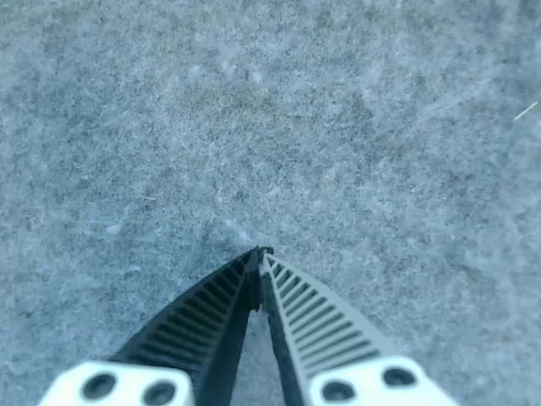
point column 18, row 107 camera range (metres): 0.161
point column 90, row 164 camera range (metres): 0.152
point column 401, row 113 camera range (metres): 0.131
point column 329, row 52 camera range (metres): 0.138
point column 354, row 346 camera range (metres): 0.083
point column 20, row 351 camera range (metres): 0.152
